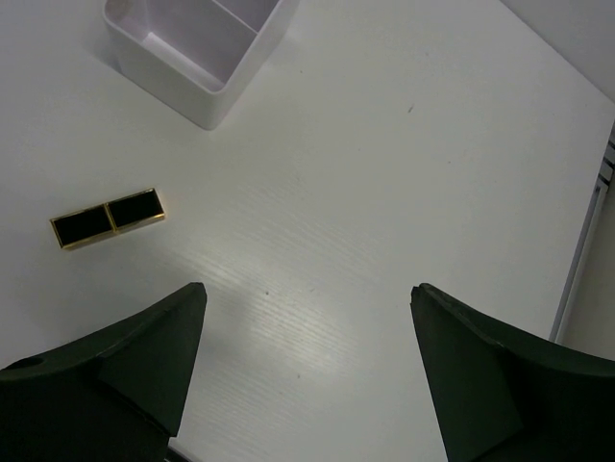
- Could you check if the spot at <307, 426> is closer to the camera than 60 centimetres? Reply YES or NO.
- YES
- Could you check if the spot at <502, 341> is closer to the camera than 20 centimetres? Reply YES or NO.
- YES
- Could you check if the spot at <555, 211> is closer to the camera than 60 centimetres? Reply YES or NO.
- YES
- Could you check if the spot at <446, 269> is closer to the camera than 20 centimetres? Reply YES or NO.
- NO
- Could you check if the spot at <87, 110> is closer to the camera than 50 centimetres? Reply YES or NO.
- YES
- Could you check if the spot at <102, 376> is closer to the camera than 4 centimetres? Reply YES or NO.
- NO
